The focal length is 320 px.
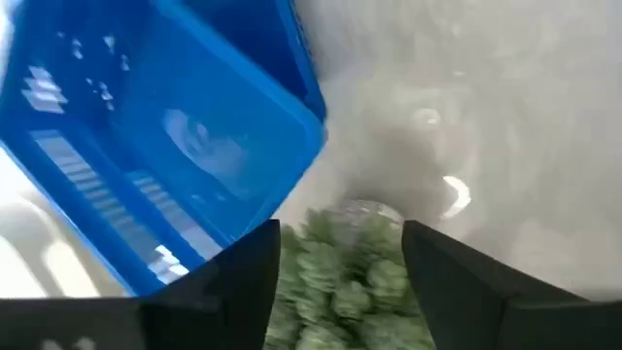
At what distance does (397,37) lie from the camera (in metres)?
0.201

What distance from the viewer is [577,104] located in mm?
198

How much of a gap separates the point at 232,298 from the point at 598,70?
0.242 metres

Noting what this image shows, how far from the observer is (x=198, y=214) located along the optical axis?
0.301m

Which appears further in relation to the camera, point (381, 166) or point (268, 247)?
point (381, 166)

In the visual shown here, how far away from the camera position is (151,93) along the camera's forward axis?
25.4cm

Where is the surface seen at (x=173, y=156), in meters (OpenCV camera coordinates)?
(-0.125, -0.020, 0.279)

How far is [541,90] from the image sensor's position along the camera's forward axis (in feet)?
0.652

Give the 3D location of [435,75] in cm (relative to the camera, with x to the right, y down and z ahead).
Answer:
(8.1, -6.8, 20.7)

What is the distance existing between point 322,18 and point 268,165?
11.6cm

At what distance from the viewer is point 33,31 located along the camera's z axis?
186mm

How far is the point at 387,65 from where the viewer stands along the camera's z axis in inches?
8.29

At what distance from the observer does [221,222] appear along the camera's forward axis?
300 millimetres

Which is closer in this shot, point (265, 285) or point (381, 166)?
point (265, 285)

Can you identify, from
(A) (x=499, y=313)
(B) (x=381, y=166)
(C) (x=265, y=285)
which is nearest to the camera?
(A) (x=499, y=313)

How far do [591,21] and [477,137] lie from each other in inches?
3.36

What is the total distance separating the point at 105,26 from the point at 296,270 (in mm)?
209

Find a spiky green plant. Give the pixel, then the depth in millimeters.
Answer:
(340, 271), 160 millimeters
